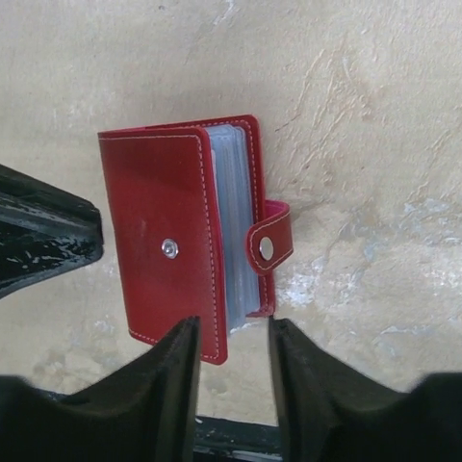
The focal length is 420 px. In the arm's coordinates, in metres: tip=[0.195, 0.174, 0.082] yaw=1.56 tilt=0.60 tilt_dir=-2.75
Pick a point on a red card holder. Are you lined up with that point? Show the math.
Red card holder: at (156, 158)
Going straight down, the gripper lands at: (270, 281)
Gap right in the picture ≈ -0.043 m
Gap up in the picture ≈ 0.062 m
Picture right, in the arm's axes = (cos(yaw), sin(yaw)) = (cos(1.56), sin(1.56)) = (0.011, 1.000)
Picture up, in the arm's axes = (-sin(yaw), cos(yaw)) = (-1.000, 0.011)
Move = gap right × picture right + gap up × picture up = -0.043 × (0.011, 1.000) + 0.062 × (-1.000, 0.011) = (-0.062, -0.042) m
Target = tip + move = (0.195, 0.174) + (-0.062, -0.042) = (0.133, 0.132) m
Distance to move = √((-0.062)² + (-0.042)²) = 0.075 m
Lined up (within 0.02 m)? 0.075 ≥ 0.02, so no
